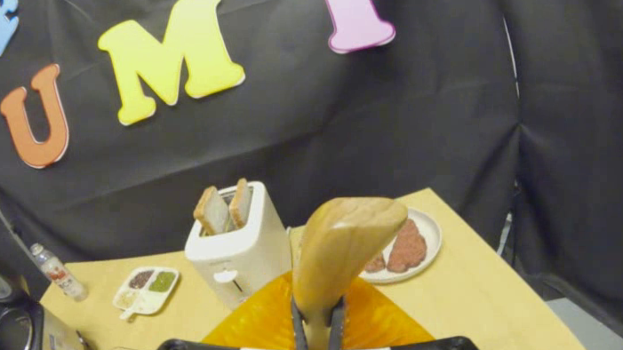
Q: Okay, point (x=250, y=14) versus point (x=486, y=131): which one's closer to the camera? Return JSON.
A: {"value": "point (x=250, y=14)"}
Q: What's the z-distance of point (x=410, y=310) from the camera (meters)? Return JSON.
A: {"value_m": 0.350}
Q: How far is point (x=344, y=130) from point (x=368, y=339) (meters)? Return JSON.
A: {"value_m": 0.622}
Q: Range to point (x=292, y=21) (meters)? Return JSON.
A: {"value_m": 0.581}
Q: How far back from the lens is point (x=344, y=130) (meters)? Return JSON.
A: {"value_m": 0.674}
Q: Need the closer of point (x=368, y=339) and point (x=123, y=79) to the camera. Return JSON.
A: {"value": "point (x=368, y=339)"}
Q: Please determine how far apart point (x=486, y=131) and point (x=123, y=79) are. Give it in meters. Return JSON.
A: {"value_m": 1.009}
